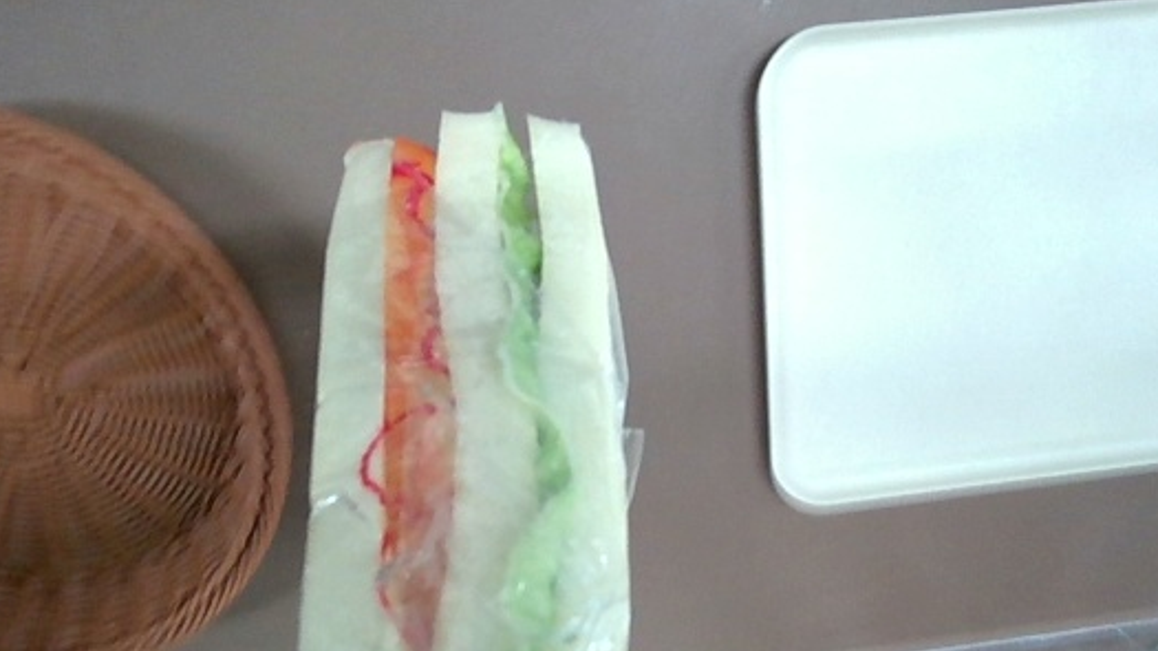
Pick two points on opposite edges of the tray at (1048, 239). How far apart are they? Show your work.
Physical size: about 27.3 cm
Edges: (1022, 9), (1064, 480)
Size in the image = sqrt((1064 - 1022)^2 + (480 - 9)^2) = 473 px
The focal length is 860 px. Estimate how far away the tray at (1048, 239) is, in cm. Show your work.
Distance from the camera = focal length * physical size / size in the image = 860 * 27.3 / 473 = 49.6 cm
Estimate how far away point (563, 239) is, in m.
0.120
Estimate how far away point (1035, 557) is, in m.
0.543
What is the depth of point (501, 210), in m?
0.122
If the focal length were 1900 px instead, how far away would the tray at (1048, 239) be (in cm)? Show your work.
Distance from the camera = focal length * physical size / size in the image = 1900 * 27.3 / 473 = 109.7 cm
